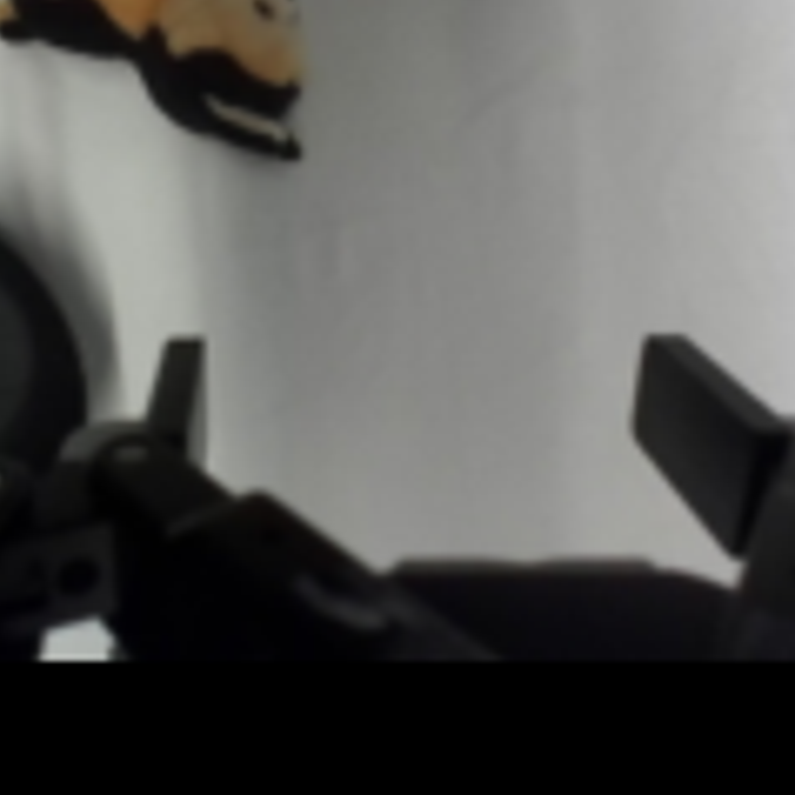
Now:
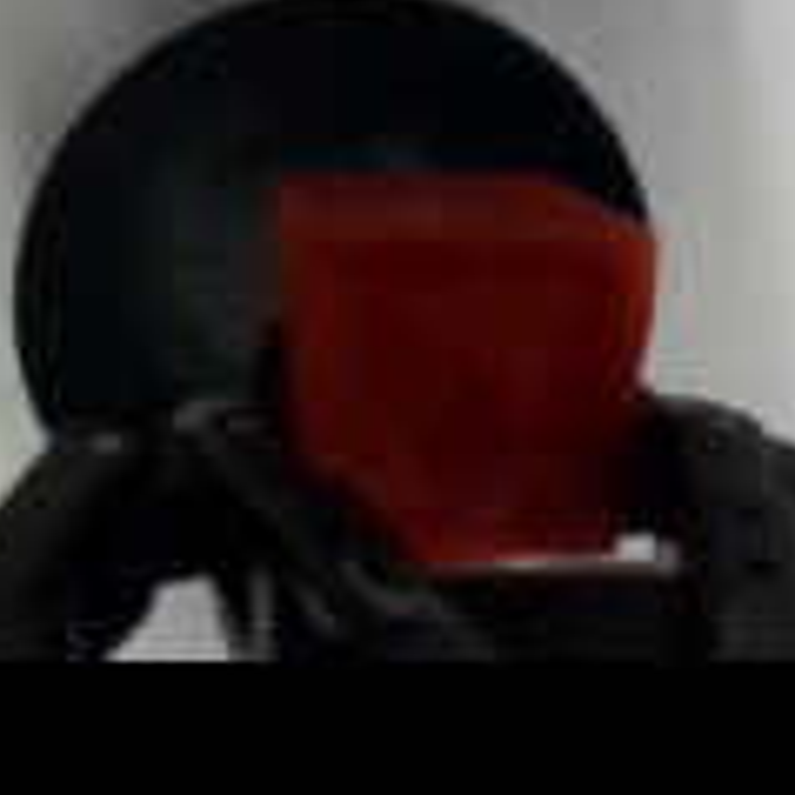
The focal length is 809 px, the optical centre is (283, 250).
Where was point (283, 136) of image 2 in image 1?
out of view
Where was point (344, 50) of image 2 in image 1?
out of view
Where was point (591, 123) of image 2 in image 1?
[48, 298]
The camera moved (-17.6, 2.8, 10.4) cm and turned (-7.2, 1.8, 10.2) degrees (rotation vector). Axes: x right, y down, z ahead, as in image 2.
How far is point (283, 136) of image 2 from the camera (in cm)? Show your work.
Same point in image 1: out of view, so can't triangulate
Estimated depth: about 25.8 cm
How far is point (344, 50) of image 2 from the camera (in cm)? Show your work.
Same point in image 1: out of view, so can't triangulate
Estimated depth: about 22.8 cm
